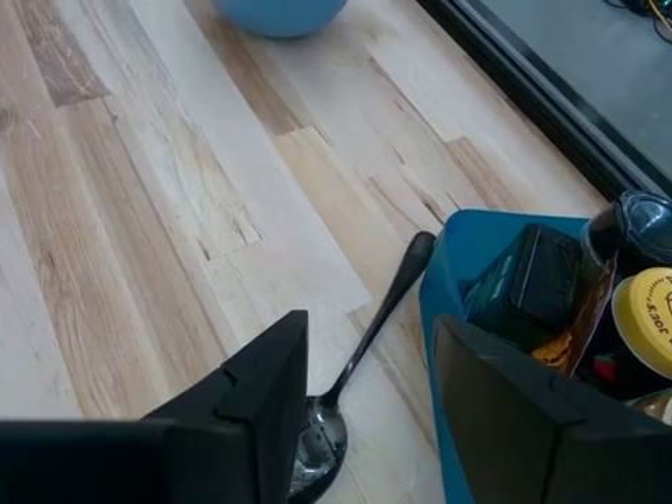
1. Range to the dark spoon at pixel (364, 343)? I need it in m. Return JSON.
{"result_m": 0.276}
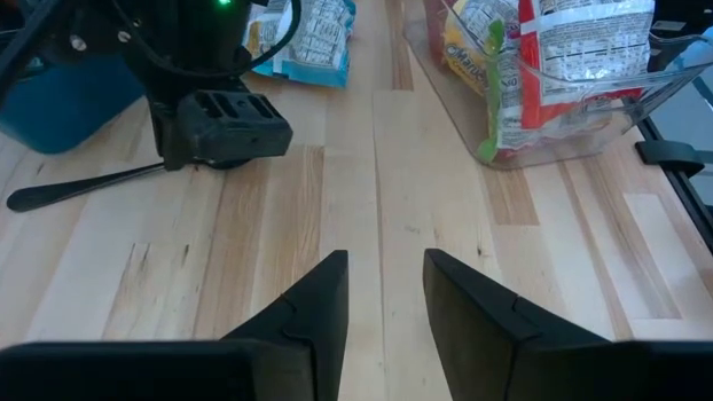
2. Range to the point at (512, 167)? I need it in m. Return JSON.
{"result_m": 0.330}
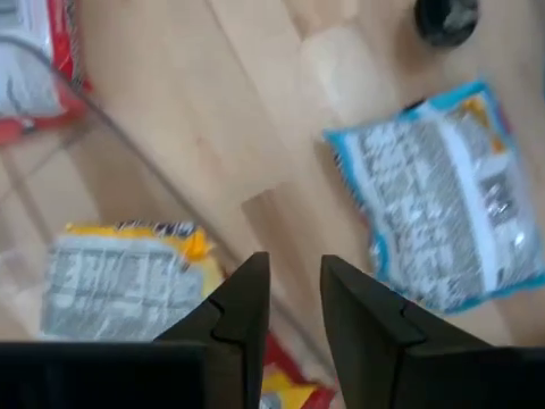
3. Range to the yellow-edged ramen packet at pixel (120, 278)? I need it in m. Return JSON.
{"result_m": 0.178}
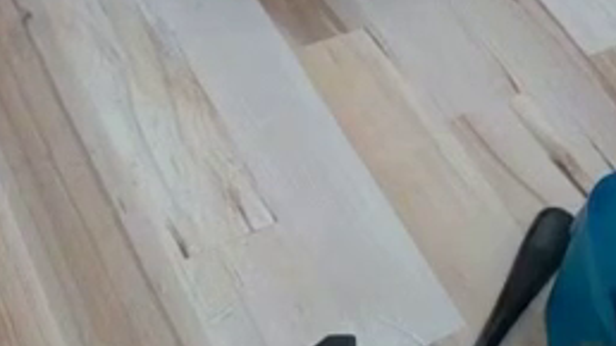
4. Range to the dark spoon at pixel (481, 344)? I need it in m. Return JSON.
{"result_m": 0.280}
